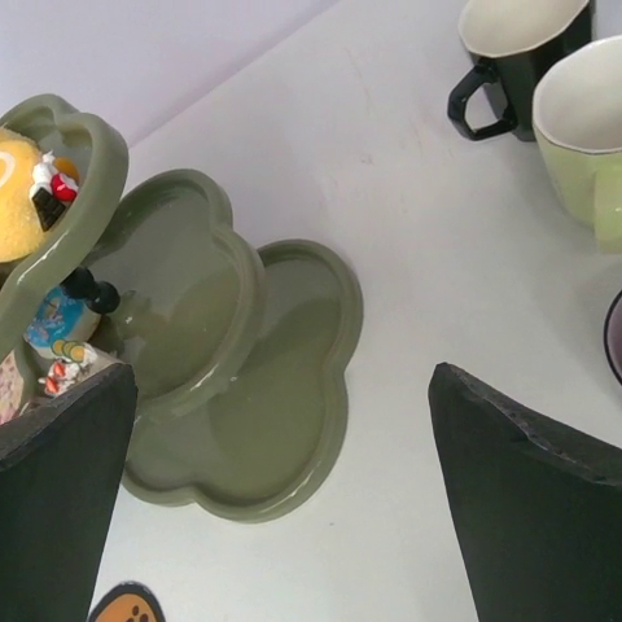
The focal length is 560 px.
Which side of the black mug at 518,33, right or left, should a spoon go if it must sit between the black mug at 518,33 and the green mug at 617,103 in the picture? Right
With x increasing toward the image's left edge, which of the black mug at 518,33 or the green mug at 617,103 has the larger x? The black mug
